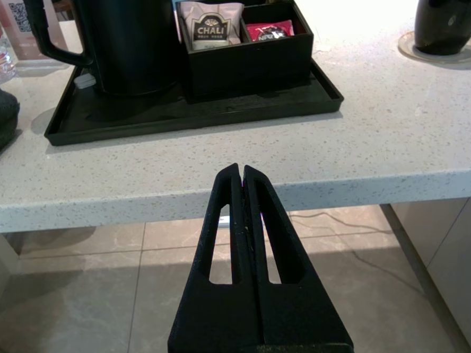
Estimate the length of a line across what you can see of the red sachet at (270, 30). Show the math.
Physical size ≈ 6.2 cm
Endpoints: (248, 33), (292, 28)
Size in the image = sqrt((292 - 248)^2 + (33 - 28)^2) = 44 px
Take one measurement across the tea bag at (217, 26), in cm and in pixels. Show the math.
Physical size ≈ 7.4 cm
Endpoints: (185, 25), (239, 27)
Size in the image = sqrt((239 - 185)^2 + (27 - 25)^2) = 54 px
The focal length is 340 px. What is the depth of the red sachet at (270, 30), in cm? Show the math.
Depth = focal length * physical size / size in the image = 340 * 6.2 / 44 = 47.9 cm
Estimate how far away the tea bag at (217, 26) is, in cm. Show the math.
Depth = focal length * physical size / size in the image = 340 * 7.4 / 54 = 46.6 cm
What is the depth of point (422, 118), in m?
0.403
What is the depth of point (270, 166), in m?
0.369
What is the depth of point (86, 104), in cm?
47.3
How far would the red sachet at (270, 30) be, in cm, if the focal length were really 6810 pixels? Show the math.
Depth = focal length * physical size / size in the image = 6810 * 6.2 / 44 = 959.6 cm
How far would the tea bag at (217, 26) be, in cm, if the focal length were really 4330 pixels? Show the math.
Depth = focal length * physical size / size in the image = 4330 * 7.4 / 54 = 593.4 cm
